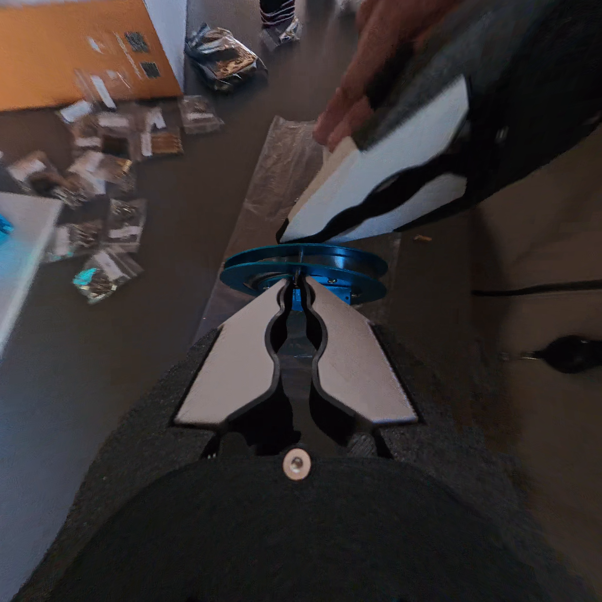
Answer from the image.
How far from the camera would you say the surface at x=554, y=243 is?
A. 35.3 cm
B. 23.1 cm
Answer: B.
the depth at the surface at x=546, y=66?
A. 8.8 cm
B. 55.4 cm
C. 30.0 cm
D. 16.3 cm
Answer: A.
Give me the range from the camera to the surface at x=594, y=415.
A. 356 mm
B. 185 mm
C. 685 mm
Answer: B.
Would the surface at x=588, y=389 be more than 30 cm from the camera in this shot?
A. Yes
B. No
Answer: B.
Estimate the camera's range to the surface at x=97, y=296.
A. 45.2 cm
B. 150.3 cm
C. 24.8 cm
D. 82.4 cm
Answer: C.
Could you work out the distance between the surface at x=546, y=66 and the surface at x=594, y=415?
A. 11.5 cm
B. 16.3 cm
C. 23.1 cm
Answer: C.
